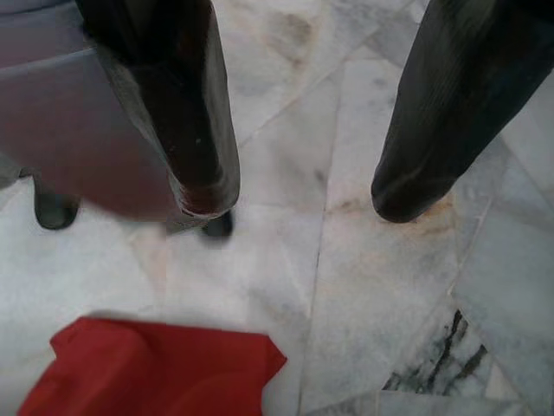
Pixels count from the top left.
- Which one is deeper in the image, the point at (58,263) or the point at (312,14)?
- The point at (312,14)
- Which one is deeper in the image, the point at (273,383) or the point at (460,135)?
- The point at (273,383)
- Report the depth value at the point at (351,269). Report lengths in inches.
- 24.6 inches
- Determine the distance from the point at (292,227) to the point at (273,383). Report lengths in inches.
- 10.7 inches
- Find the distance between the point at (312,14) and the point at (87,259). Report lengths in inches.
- 24.4 inches
